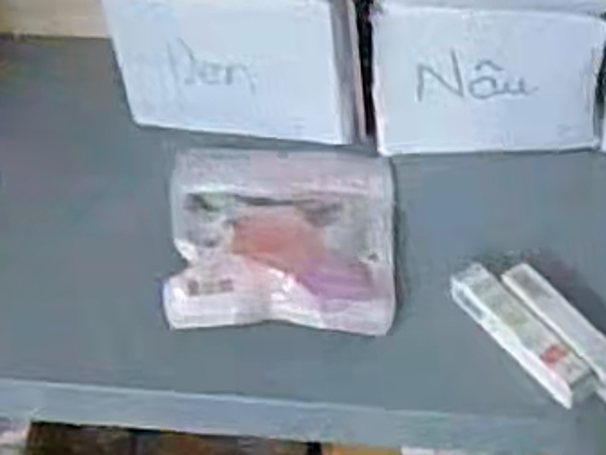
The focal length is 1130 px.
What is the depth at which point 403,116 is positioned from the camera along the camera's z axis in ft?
2.207

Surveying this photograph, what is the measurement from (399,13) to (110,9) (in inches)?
6.33

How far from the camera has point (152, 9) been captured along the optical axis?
2.136 ft

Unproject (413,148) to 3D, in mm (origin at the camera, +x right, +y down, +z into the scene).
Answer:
(68, -48, 686)

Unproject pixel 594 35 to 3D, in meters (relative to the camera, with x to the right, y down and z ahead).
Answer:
(0.162, -0.107, 0.614)

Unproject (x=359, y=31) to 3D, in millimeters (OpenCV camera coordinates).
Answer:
(33, -109, 636)

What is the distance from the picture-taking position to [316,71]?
26.10 inches

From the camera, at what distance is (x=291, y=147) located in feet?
2.272

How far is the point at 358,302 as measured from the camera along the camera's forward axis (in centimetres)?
59.6

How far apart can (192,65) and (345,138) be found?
99 mm

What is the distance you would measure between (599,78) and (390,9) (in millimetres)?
131

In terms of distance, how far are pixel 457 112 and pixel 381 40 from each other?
65mm

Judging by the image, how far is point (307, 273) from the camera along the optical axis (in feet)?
1.961

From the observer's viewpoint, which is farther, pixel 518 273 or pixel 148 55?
pixel 148 55

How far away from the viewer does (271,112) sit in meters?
0.691

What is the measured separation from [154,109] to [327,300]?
0.606 feet

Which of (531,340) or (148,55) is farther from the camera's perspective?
(148,55)

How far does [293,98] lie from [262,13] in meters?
0.061

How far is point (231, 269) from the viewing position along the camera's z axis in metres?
0.603

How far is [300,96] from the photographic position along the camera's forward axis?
0.679 metres
